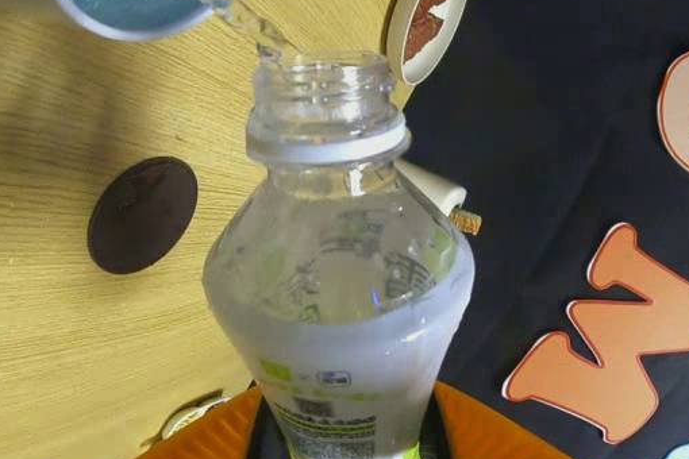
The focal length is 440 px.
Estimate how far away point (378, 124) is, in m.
0.082
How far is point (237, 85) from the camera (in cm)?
34.0
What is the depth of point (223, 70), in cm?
31.2
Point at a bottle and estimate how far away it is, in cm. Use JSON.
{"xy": [338, 267], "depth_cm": 8.3}
